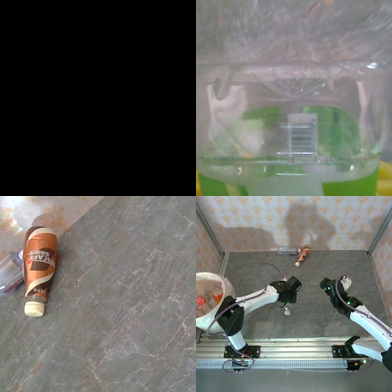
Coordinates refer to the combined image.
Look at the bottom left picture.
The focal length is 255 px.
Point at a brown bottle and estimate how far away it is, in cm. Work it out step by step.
Position in the image: (39, 266)
Endpoints: (39, 225), (39, 316)
Size in the image = 316 - 225 = 91 px
True size: about 16.9 cm
Depth = focal length * true size / size in the image = 255 * 16.9 / 91 = 47.4 cm
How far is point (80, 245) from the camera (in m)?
0.480
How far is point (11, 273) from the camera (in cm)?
50.0
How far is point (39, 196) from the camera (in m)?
0.466
